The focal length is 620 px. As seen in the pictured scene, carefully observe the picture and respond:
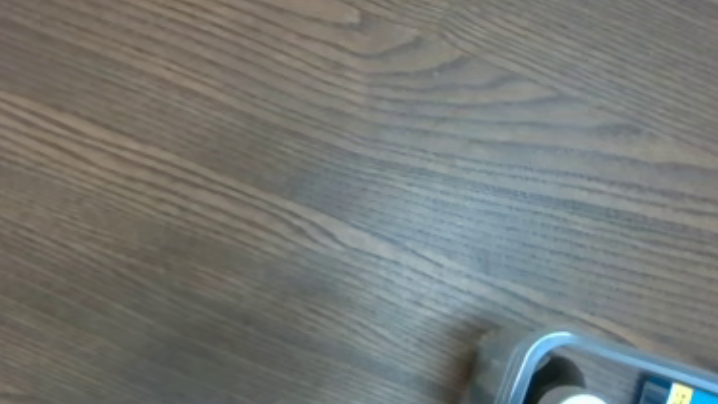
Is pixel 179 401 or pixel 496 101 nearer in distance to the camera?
pixel 179 401

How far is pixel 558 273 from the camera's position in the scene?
1.241 feet

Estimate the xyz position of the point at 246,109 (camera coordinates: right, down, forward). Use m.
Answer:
(-0.067, -0.054, 0.370)

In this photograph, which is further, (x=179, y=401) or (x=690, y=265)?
(x=690, y=265)

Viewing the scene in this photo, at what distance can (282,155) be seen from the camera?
37.0 cm

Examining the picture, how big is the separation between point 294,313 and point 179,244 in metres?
0.078

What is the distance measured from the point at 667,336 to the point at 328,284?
0.213 m

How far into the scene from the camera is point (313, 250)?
14.46 inches

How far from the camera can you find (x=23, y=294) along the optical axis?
0.352 meters

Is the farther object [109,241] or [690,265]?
[690,265]

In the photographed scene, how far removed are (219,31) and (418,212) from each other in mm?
159

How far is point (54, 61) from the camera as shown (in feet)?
1.193

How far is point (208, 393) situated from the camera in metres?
0.356

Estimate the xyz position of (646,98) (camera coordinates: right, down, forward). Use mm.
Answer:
(178, -64, 391)

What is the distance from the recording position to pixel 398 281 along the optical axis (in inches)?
14.57

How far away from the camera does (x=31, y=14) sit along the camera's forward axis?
36.5cm

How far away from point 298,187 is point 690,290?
0.824 feet

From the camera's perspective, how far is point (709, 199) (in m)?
0.389

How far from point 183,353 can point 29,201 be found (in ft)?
0.414

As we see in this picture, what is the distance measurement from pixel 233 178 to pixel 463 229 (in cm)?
14.1

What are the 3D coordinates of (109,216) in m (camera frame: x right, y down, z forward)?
(-0.146, 0.009, 0.359)
